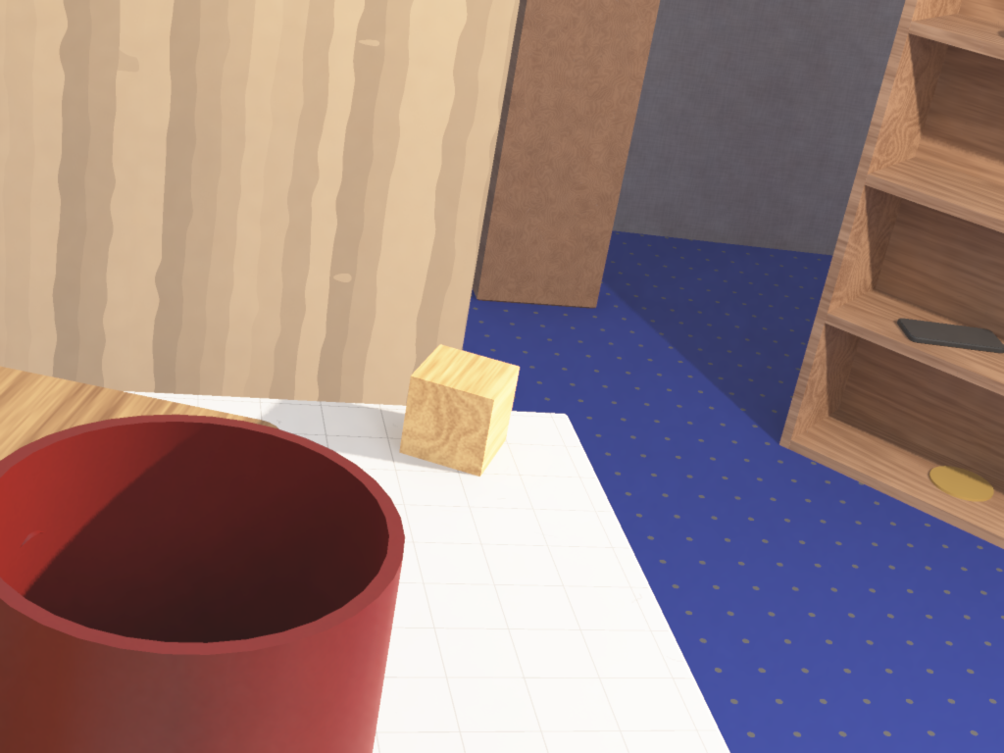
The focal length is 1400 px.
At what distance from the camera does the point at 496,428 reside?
519 mm

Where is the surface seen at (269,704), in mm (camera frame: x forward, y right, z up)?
(231, -38, -54)

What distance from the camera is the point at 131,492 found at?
28.8cm

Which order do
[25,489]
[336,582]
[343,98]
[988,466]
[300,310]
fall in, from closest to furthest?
1. [25,489]
2. [336,582]
3. [343,98]
4. [300,310]
5. [988,466]

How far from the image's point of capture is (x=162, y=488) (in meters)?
0.29

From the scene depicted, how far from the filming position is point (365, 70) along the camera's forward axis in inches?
28.89

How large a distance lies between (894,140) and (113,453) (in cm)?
177.3

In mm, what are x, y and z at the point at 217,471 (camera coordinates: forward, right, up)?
(291, -59, -20)

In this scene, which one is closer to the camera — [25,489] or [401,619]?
[25,489]

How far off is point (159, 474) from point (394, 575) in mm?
67

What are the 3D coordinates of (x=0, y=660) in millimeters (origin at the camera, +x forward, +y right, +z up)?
(230, -82, -47)

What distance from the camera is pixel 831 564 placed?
70.44 inches

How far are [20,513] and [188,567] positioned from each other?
4.4cm

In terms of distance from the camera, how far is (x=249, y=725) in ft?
0.76

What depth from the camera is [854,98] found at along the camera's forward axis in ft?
8.99

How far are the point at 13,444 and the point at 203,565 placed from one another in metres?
0.21

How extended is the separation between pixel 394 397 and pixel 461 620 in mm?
402

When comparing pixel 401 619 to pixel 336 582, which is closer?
pixel 336 582

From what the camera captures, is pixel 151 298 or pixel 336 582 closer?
pixel 336 582

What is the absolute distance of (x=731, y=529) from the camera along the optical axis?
1.83 metres

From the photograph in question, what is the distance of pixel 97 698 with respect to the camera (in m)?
0.22

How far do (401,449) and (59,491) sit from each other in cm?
24.9

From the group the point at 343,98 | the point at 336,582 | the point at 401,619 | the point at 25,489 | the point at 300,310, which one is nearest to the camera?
the point at 25,489
